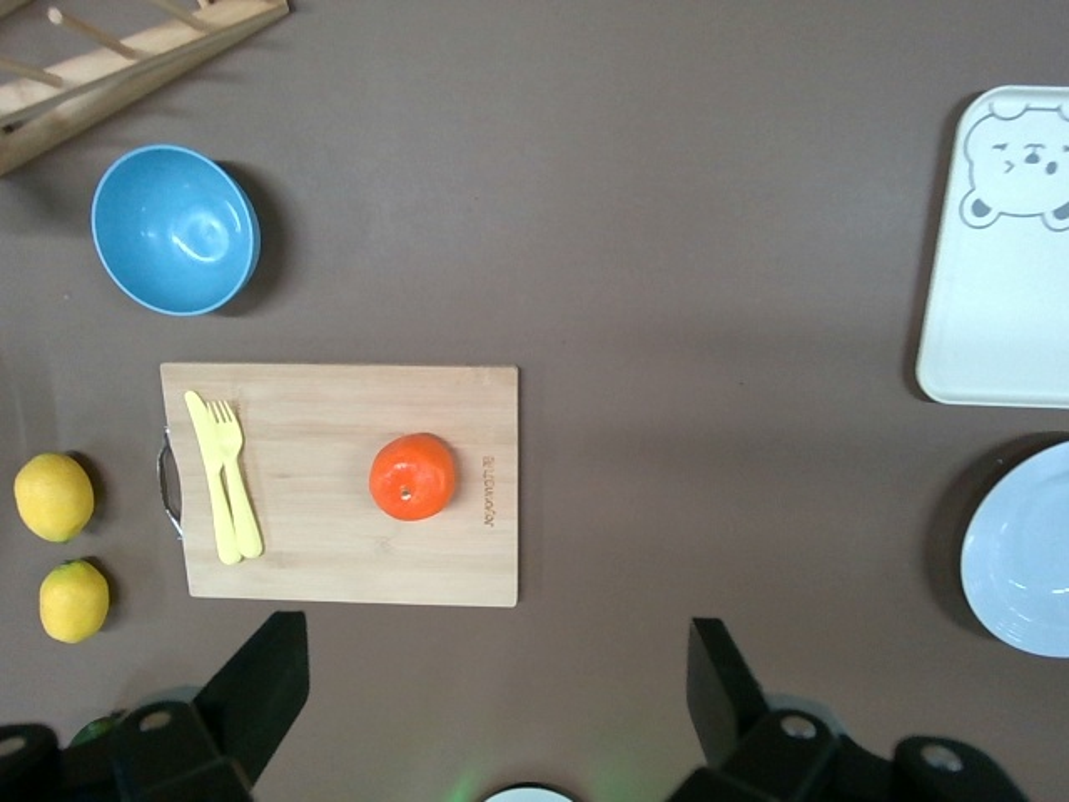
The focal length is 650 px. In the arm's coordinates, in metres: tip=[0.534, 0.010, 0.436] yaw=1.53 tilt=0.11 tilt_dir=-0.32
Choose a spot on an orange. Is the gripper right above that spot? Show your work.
Orange: pixel (413, 468)
Spot straight below the gripper: (542, 383)
Offset right in the picture ≈ -0.110 m
Offset up in the picture ≈ -0.062 m
Picture right, in the arm's axes = (cos(yaw), sin(yaw)) = (cos(1.53), sin(1.53)) = (0.041, 0.999)
Picture up, in the arm's axes = (-sin(yaw), cos(yaw)) = (-0.999, 0.041)
Move = offset right * picture right + offset up * picture up = -0.110 * (0.041, 0.999) + (-0.062) * (-0.999, 0.041) = (0.057, -0.112) m
New position = tip + move = (0.534, 0.010) + (0.057, -0.112) = (0.591, -0.102) m
Distance to move = sqrt(0.057^2 + (-0.112)^2) = 0.126 m
Lined up (within 0.02 m)? 0.126 >= 0.02, so no
